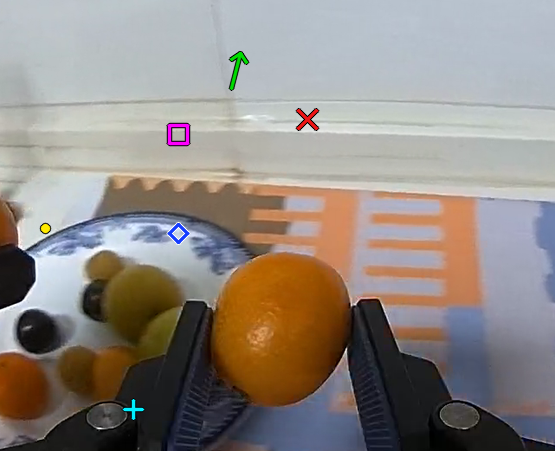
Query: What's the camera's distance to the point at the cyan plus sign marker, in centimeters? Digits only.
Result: 8.1
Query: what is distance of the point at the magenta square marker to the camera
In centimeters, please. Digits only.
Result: 43.4
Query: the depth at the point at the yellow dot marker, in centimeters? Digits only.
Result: 41.5
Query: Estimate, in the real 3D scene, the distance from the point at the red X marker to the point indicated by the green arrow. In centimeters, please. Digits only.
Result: 7.4
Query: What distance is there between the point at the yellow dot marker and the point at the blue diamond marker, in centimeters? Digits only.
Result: 12.8
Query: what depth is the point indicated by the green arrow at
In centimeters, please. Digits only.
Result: 38.9
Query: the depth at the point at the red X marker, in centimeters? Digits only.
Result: 41.4
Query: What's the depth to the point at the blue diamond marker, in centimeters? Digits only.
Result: 37.8
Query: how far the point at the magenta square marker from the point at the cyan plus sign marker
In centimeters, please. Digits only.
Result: 37.3
